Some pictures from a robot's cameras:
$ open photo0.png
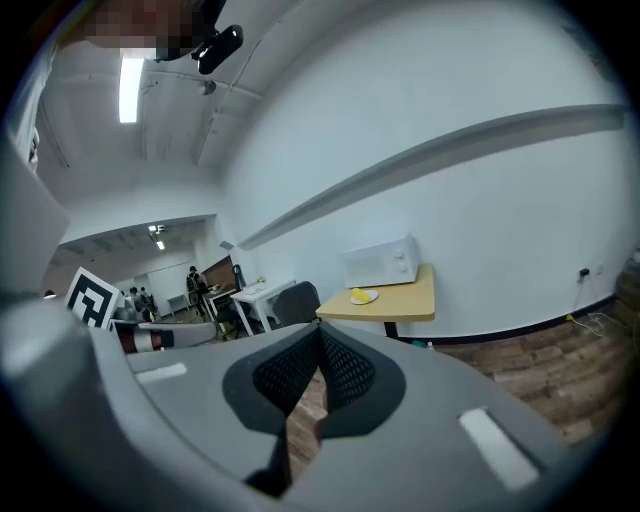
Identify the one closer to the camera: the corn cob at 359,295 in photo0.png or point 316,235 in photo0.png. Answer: corn cob at 359,295 in photo0.png
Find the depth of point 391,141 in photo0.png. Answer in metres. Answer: 0.747
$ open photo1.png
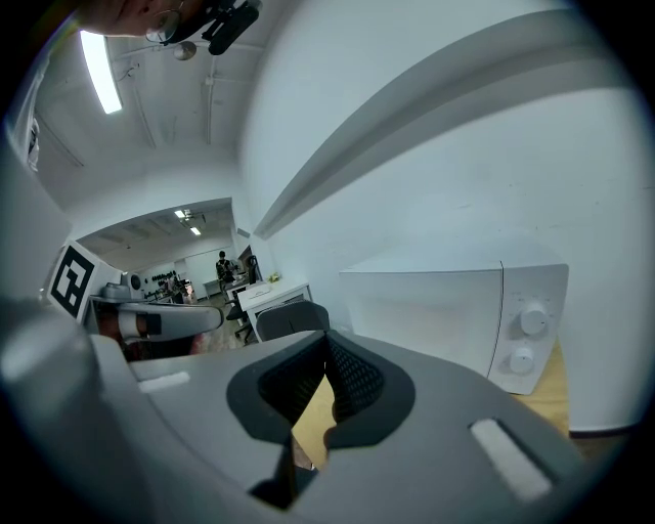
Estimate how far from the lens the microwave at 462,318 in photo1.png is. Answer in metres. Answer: 0.193
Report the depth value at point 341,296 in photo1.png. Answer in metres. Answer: 1.042
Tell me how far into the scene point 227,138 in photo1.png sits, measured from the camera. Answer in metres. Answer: 1.892
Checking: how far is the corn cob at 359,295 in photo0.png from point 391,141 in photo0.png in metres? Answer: 0.936
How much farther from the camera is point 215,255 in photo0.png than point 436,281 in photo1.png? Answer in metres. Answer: 3.435
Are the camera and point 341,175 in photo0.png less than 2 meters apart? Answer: Yes
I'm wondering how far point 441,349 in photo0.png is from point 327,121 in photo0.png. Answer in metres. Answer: 2.043
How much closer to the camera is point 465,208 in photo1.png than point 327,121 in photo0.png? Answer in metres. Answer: 0.589
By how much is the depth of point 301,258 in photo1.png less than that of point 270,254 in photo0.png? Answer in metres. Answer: 0.708
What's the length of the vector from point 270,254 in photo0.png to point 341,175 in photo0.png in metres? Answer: 1.511
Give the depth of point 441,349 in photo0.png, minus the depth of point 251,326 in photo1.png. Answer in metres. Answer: -1.251
